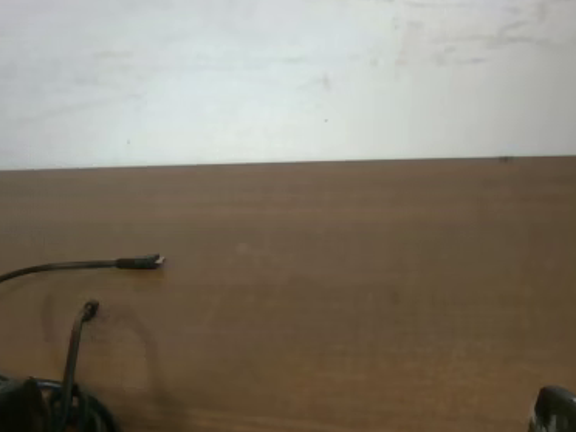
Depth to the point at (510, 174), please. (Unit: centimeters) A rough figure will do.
56 centimeters
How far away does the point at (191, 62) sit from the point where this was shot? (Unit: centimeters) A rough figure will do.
61 centimeters
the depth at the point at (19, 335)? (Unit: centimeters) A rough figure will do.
40 centimeters
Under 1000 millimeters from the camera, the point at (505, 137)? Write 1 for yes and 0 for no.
1
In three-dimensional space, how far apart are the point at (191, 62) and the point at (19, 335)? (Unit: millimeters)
362 millimeters
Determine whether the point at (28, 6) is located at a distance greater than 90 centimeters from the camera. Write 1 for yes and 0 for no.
0
